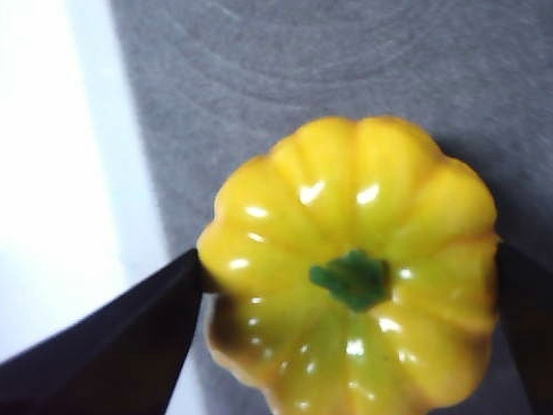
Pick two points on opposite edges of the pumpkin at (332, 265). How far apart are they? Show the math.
Real size: about 6.3 cm
Edge pixels: (204, 265), (495, 265)
Size in the image = 495 - 204 = 291 px
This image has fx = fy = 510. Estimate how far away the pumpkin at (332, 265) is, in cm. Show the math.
Distance = focal length * real size / size in the image = 510 * 6.3 / 291 = 11.0 cm
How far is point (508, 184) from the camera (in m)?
0.174
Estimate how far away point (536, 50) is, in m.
0.177
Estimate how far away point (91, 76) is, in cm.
19.1
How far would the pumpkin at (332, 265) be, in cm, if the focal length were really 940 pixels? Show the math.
Distance = focal length * real size / size in the image = 940 * 6.3 / 291 = 20.4 cm
